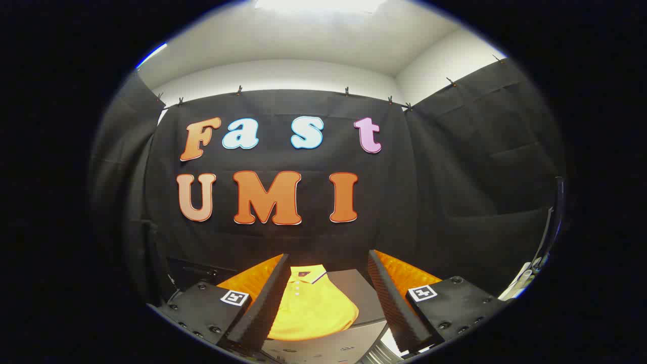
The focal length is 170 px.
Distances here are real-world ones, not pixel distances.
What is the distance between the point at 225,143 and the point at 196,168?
263 mm

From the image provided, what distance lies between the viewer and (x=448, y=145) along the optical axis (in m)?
0.940

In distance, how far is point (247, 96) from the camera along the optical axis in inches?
38.71

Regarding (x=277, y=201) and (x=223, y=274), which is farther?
(x=277, y=201)

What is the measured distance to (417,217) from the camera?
1101mm

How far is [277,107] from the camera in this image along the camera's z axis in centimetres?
100.9

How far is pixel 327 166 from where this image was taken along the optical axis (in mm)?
980

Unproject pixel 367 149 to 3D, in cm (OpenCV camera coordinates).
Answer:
(27.1, -31.0, 107.2)

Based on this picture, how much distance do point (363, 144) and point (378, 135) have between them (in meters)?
0.175

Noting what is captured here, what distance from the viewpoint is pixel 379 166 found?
1074 mm

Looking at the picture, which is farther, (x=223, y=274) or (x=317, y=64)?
(x=317, y=64)

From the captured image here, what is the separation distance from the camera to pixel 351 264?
94.6 centimetres

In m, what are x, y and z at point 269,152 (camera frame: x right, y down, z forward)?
(-0.344, -0.246, 0.918)

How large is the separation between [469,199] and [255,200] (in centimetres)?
132.5

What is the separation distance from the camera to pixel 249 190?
841 millimetres

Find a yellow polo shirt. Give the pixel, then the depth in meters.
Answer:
[309, 307], 0.309 meters

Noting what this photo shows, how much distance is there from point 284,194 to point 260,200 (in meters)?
0.135

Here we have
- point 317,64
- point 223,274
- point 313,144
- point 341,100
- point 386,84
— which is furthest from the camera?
point 386,84
